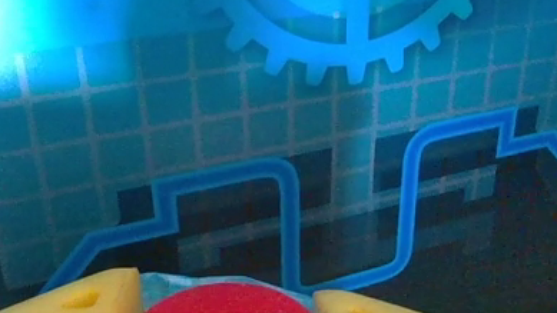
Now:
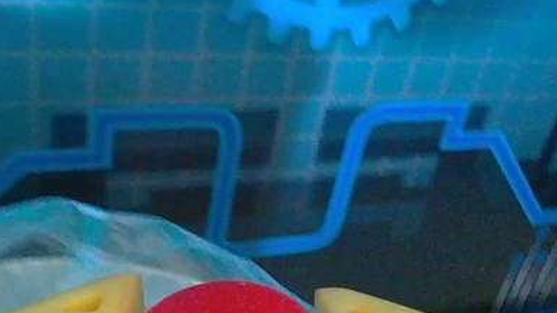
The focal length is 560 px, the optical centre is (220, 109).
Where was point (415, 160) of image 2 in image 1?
[474, 173]
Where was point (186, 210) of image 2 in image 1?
[257, 261]
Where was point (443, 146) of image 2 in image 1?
[498, 154]
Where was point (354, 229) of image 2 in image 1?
[426, 252]
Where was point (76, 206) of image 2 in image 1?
[162, 277]
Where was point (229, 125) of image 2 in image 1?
[285, 171]
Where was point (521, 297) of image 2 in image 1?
out of view
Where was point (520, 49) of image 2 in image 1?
[556, 45]
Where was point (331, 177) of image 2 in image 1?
[393, 205]
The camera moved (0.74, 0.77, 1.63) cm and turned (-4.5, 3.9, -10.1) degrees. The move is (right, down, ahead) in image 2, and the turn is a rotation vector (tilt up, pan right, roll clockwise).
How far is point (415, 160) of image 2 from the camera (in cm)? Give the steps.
In image 1: (474, 173)
Lens distortion: small
Corrected for the turn = (474, 173) rotated by (4.5, -3.9, 10.1) degrees = (417, 166)
Shift in y = 166 - 160 = 6 px, too small to triangulate
Depth by eye ≈ 51.5 cm
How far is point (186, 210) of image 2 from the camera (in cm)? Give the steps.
In image 1: (257, 261)
Lens distortion: small
Corrected for the turn = (257, 261) rotated by (4.5, -3.9, 10.1) degrees = (196, 216)
Shift in x = 196 - 186 = 10 px
Pixels from centre = 196 - 220 = -24 px
Depth = (focal length · move right - pixels from centre · move ahead) / shift = (560 · 0.74 - (-24) · 1.63) / 10 = (414.4 - (-39.12)) / 10 = 453.52 / 10 = 45.4 cm
